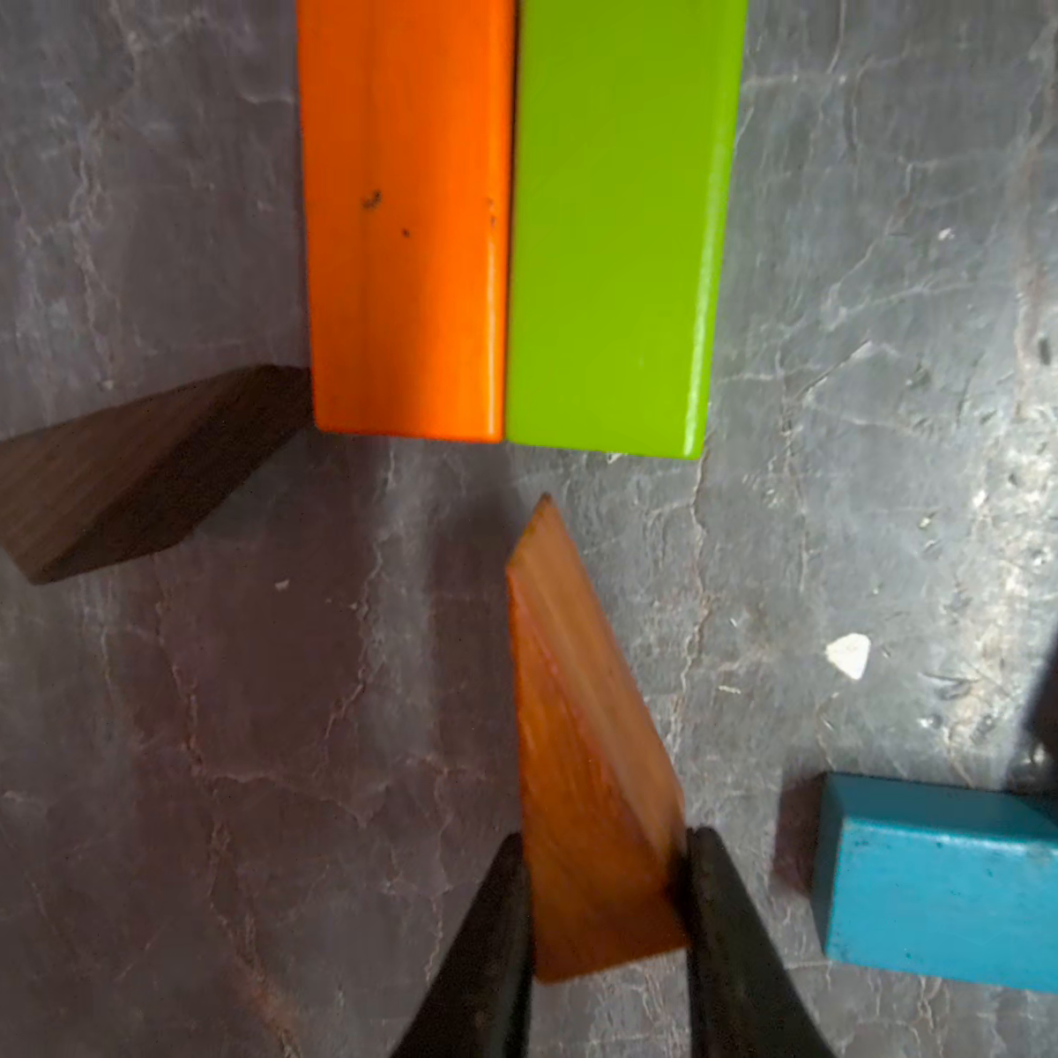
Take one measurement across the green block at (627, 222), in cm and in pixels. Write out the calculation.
True size ≈ 2.9 cm
Edges: (513, 214), (723, 229)
Apparent size = √((723 − 513)² + (229 − 214)²) = 211 px
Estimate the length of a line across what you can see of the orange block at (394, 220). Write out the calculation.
True size ≈ 3.0 cm
Edges: (305, 220), (509, 220)
Apparent size = 509 − 305 = 204 px
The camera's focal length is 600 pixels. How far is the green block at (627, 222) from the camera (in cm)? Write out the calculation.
Depth = focal length × true size ÷ apparent size = 600 × 2.9 ÷ 211 = 8.2 cm
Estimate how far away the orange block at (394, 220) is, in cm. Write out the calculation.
Depth = focal length × true size ÷ apparent size = 600 × 3.0 ÷ 204 = 8.8 cm
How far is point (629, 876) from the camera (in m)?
0.08
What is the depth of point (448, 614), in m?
0.13
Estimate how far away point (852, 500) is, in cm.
11.2
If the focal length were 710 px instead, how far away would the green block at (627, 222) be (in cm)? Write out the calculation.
Depth = focal length × true size ÷ apparent size = 710 × 2.9 ÷ 211 = 9.8 cm
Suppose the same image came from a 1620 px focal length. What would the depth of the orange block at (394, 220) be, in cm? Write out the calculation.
Depth = focal length × true size ÷ apparent size = 1620 × 3.0 ÷ 204 = 23.8 cm
